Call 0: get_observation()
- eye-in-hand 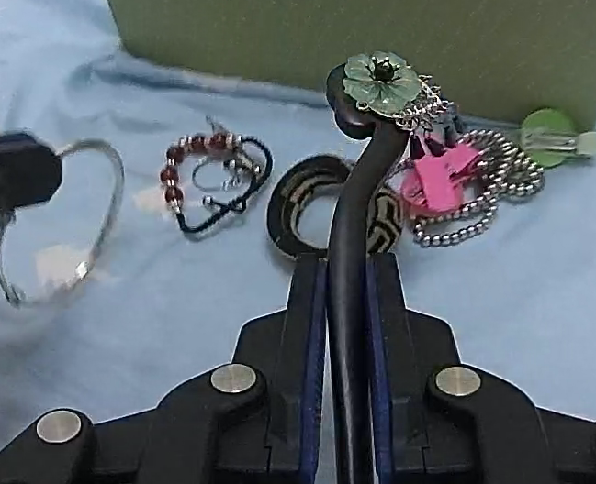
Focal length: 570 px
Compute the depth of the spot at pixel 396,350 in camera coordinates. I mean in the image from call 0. approx. 9.1 centimeters
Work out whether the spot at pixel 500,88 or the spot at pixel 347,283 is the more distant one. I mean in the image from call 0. the spot at pixel 500,88
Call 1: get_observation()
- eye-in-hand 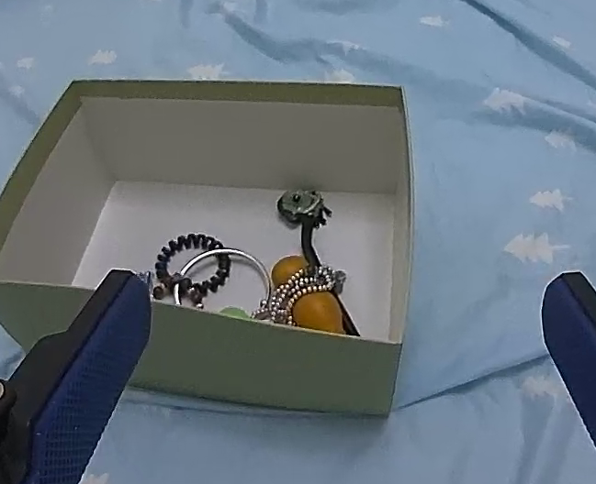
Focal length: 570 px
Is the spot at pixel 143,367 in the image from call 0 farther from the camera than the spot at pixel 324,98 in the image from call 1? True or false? false
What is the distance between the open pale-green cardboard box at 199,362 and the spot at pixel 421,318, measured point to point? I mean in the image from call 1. approx. 14.7 centimeters
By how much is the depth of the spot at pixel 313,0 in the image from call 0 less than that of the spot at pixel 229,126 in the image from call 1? 18.0 centimeters
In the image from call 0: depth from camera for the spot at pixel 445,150 approx. 21.0 centimeters
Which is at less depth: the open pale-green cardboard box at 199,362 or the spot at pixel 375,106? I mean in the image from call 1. the open pale-green cardboard box at 199,362
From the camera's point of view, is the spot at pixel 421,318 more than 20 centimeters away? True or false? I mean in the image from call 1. true
